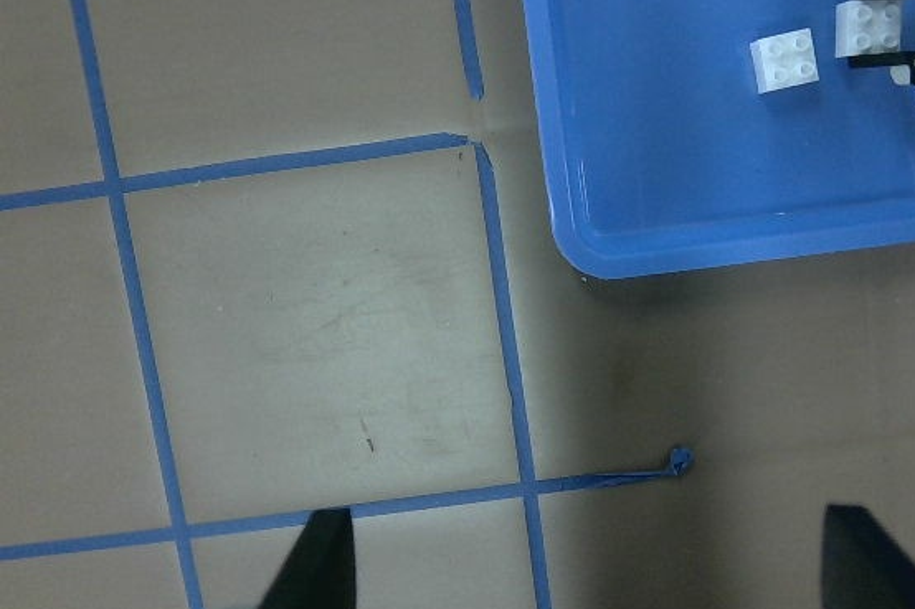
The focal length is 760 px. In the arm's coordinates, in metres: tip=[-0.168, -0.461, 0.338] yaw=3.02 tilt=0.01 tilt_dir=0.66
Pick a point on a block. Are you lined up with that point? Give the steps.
Block: pixel (783, 56)
Going straight down, the gripper lands at: (556, 268)
Error right in the picture ≈ 0.139 m
Error up in the picture ≈ 0.133 m
Picture right, in the arm's axes = (cos(yaw), sin(yaw)) = (cos(3.02), sin(3.02)) = (-0.993, 0.121)
Picture up, in the arm's axes = (-sin(yaw), cos(yaw)) = (-0.121, -0.993)
Move = error right × picture right + error up × picture up = 0.139 × (-0.993, 0.121) + 0.133 × (-0.121, -0.993) = (-0.154, -0.115) m
New position = tip + move = (-0.168, -0.461) + (-0.154, -0.115) = (-0.322, -0.576) m
Length of the move = √((-0.154)² + (-0.115)²) = 0.192 m
Lined up (within 0.02 m)? 0.192 ≥ 0.02, so no
